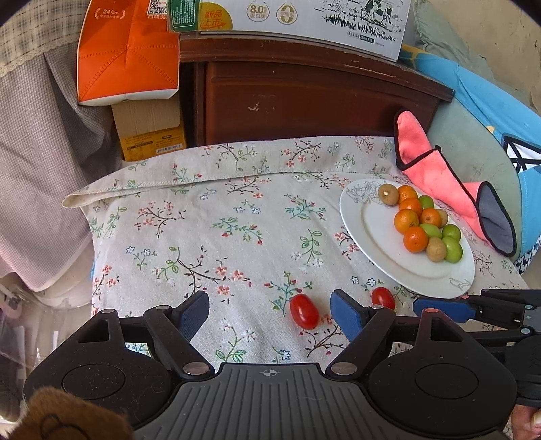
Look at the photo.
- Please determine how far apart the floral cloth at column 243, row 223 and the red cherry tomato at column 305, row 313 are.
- 118 mm.
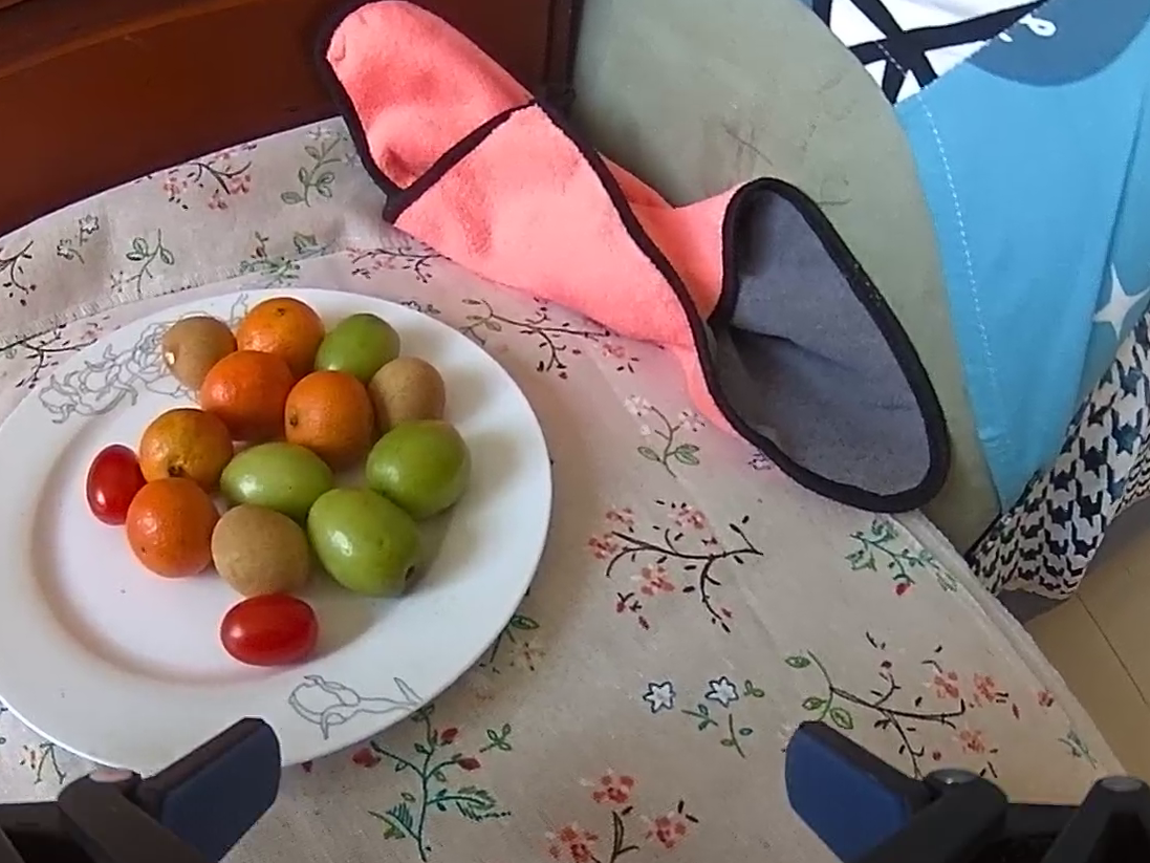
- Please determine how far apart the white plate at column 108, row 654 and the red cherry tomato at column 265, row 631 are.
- 54 mm.
